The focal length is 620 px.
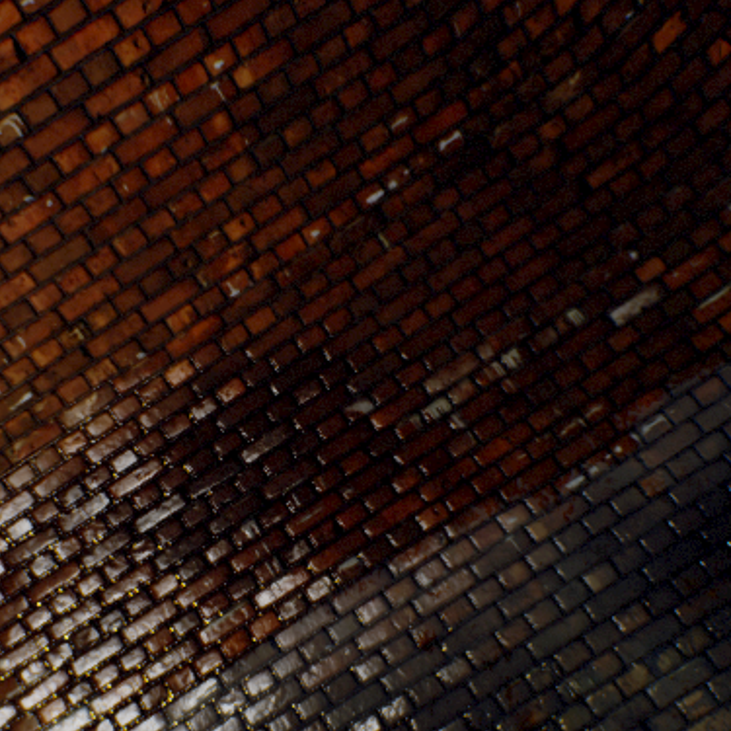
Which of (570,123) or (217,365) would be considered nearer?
(217,365)

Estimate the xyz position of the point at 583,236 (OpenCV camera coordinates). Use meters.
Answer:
(0.93, -0.53, 3.00)

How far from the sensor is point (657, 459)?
2717mm

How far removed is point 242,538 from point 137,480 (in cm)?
53

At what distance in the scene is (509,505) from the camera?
265 centimetres

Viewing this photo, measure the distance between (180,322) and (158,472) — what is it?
0.66m

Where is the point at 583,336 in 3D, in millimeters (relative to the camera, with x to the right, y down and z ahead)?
(914, -101, 2879)

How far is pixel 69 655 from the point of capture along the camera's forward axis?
2.39m

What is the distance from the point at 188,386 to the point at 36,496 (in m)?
0.82

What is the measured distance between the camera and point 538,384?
2.81 meters

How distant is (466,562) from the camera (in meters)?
2.56

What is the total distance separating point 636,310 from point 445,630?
1.58 metres

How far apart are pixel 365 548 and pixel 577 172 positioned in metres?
1.89

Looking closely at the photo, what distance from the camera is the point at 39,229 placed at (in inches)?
96.1

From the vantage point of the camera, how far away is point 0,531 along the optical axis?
247cm

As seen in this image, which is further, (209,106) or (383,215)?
(383,215)

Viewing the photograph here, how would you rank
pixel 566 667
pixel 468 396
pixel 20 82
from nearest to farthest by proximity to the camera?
pixel 20 82 < pixel 566 667 < pixel 468 396

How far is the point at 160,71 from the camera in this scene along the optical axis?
248cm

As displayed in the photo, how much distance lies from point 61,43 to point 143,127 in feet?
1.23

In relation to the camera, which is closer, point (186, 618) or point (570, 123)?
point (186, 618)

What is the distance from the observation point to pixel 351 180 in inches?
111

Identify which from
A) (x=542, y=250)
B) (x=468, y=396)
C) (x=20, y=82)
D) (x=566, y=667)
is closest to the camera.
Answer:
(x=20, y=82)

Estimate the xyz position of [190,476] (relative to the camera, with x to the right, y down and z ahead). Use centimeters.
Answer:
(-77, 49, 261)
